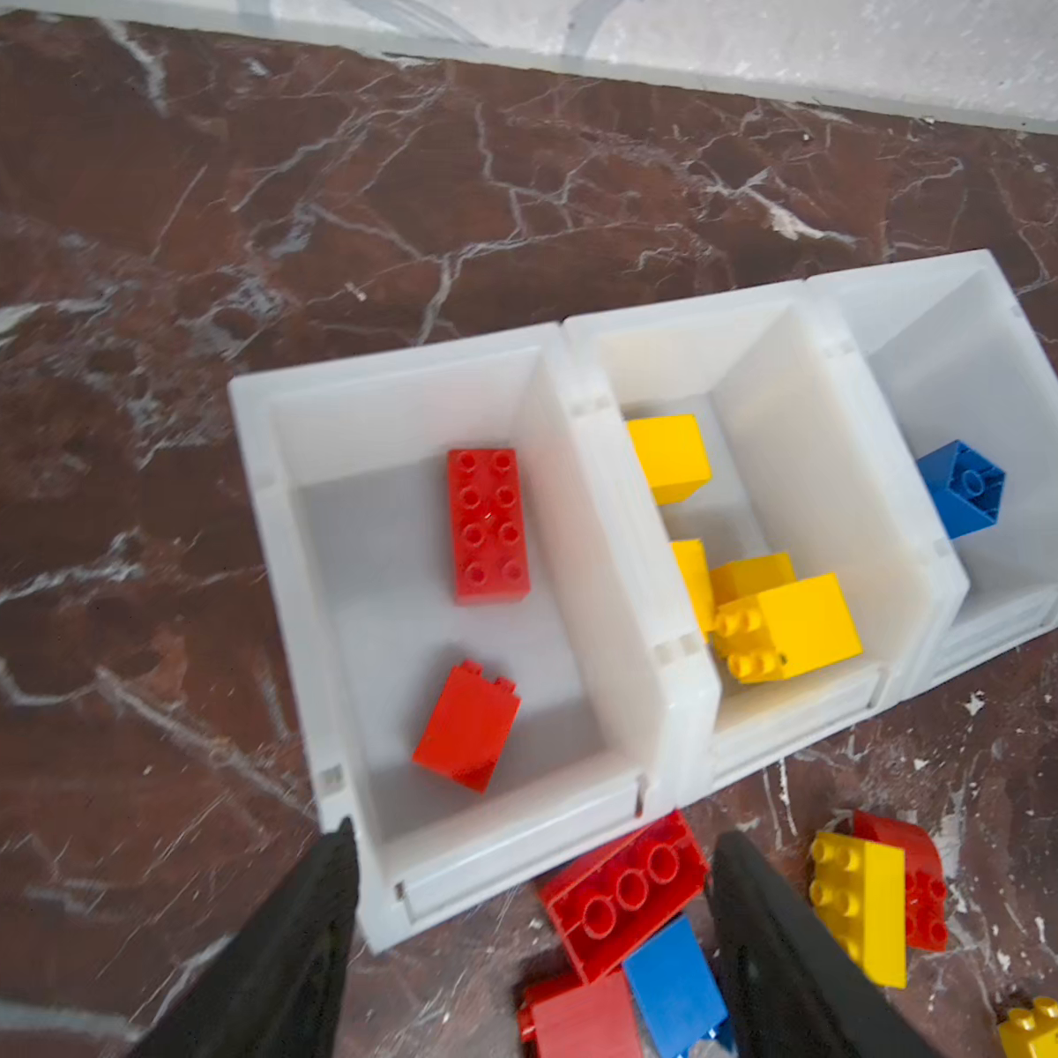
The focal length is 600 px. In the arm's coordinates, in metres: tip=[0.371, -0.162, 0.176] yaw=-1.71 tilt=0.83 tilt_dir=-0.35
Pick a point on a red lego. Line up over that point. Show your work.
Red lego: pixel (487, 512)
Going straight down, the gripper lands at: (437, 799)
Gap right in the image ≈ 0.015 m
Gap up in the image ≈ 0.111 m
Image right, in the arm's axes = (cos(yaw), sin(yaw)) = (cos(-1.71), sin(-1.71)) = (-0.139, -0.990)
Image up, in the arm's axes = (-sin(yaw), cos(yaw)) = (0.990, -0.139)
Move = gap right × image right + gap up × image up = 0.015 × (-0.139, -0.990) + 0.111 × (0.990, -0.139) = (0.108, -0.030) m
Target = tip + move = (0.371, -0.162) + (0.108, -0.030) = (0.479, -0.192) m
Length of the move = √(0.108² + (-0.030)²) = 0.112 m
Lined up before moving (within 0.02 m)? 0.112 ≥ 0.02, so no
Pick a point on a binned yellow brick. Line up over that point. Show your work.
Binned yellow brick: pixel (786, 633)
Going straight down, the gripper lands at: (437, 799)
Gap right in the image ≈ 0.125 m
Gap up in the image ≈ 0.057 m
Image right, in the arm's axes = (cos(yaw), sin(yaw)) = (cos(-1.71), sin(-1.71)) = (-0.139, -0.990)
Image up, in the arm's axes = (-sin(yaw), cos(yaw)) = (0.990, -0.139)
Move = gap right × image right + gap up × image up = 0.125 × (-0.139, -0.990) + 0.057 × (0.990, -0.139) = (0.039, -0.132) m
Target = tip + move = (0.371, -0.162) + (0.039, -0.132) = (0.410, -0.294) m
Length of the move = √(0.039² + (-0.132)²) = 0.138 m
Lined up before moving (within 0.02 m)? 0.138 ≥ 0.02, so no
